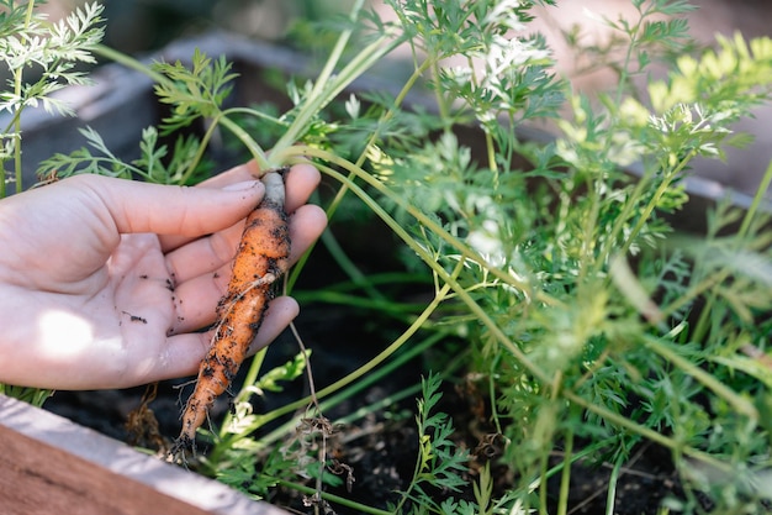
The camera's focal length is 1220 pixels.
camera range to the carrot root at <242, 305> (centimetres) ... 42
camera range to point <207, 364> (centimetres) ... 42
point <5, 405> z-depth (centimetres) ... 37
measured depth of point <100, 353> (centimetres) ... 40
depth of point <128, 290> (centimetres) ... 44
